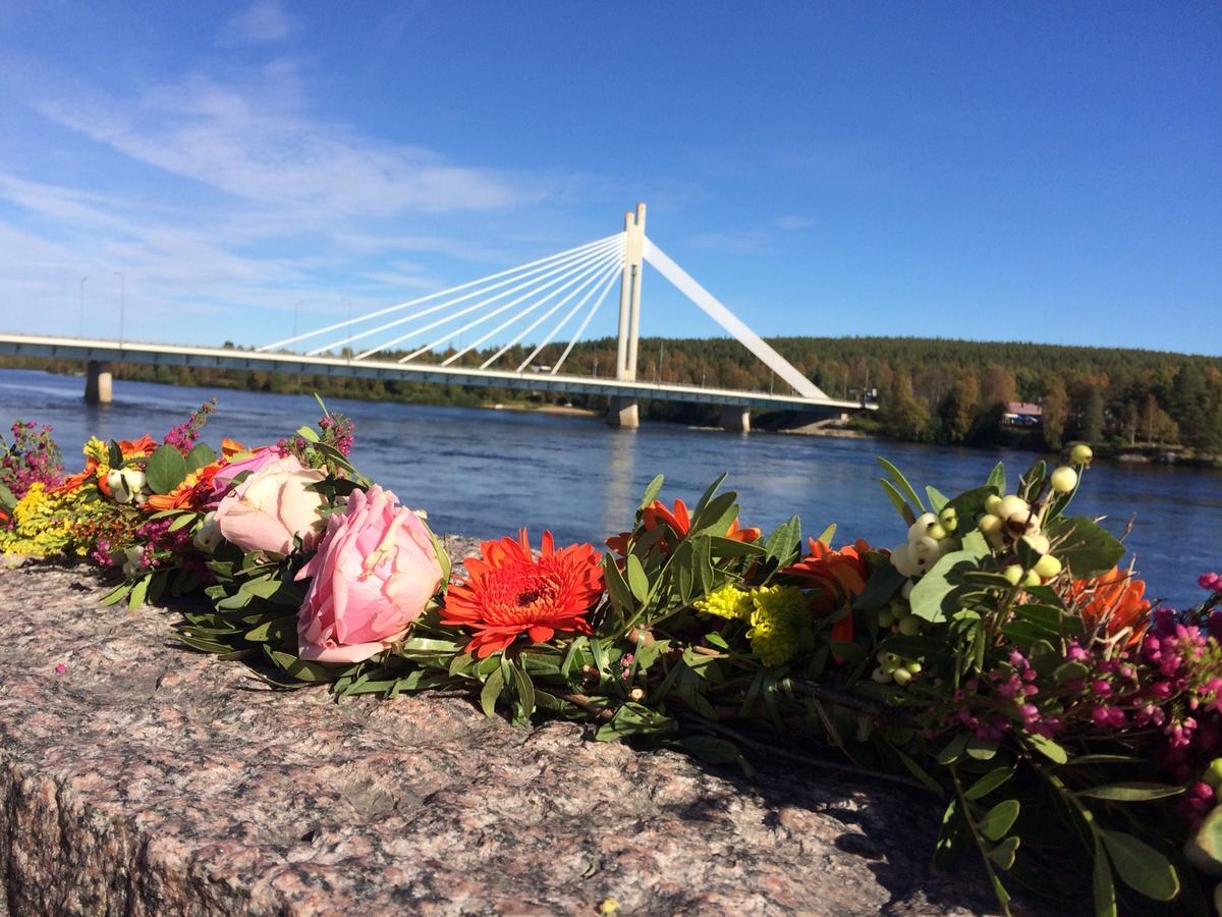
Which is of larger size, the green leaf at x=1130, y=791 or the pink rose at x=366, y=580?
the pink rose
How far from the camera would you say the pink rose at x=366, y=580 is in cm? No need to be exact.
roughly 40 cm
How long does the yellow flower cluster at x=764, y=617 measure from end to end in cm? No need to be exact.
roughly 4 cm
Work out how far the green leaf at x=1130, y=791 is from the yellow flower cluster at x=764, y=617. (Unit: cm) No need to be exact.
roughly 12 cm
